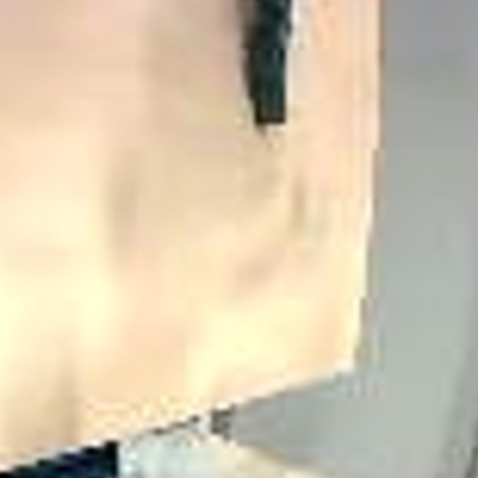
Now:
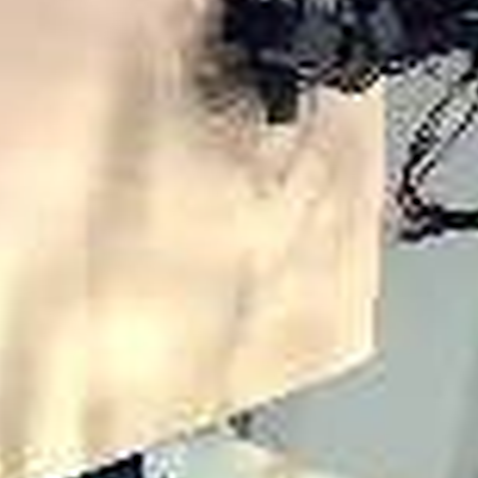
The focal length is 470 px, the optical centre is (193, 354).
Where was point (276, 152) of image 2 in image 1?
[267, 153]
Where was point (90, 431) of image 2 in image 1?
[68, 423]
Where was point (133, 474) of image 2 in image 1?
[107, 466]
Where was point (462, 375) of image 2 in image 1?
[450, 393]
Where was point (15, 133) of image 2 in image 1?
[6, 117]
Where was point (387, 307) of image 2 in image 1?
[377, 323]
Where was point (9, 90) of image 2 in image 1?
[2, 74]
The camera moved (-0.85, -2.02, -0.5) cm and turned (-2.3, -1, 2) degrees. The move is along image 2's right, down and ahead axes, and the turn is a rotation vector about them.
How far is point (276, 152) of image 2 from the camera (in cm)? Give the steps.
Match in image 1: (267, 153)
Lens distortion: too large to triangulate
Depth by eye ≈ 48.0 cm
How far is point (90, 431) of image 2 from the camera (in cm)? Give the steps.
Match in image 1: (68, 423)
Lens distortion: small
With the camera's turn undone = (68, 423) rotated by (2.3, 1, -2) degrees = (79, 408)
Parallax in y = 408 - 431 = -23 px
Pixels from centre = 408 - 354 = 54 px
Depth = (focal length · move down - pixels from centre · move ahead) / parallax = (470 · (-2.02) - 54 · (-0.5)) / (-23) = (-949.4 - (-27)) / (-23) = -922.4 / (-23) = 40.1 cm
